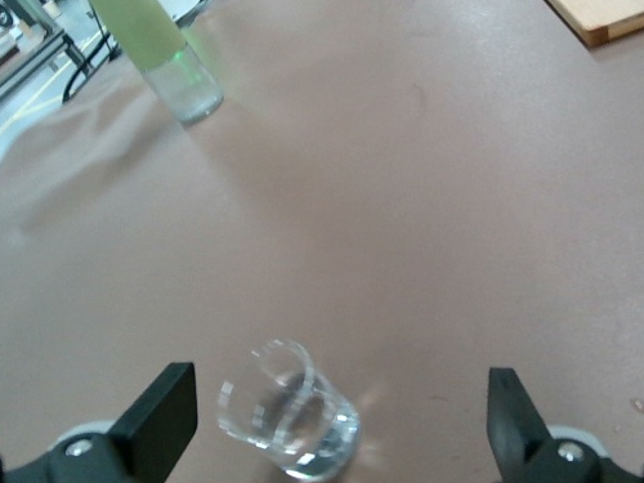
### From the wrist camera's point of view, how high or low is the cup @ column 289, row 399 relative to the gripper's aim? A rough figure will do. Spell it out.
Fifty-nine millimetres down.

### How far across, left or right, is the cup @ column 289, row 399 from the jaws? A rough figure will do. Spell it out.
Thirty-six millimetres left.

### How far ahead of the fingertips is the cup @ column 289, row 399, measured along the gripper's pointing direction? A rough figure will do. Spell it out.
Ninety-two millimetres.

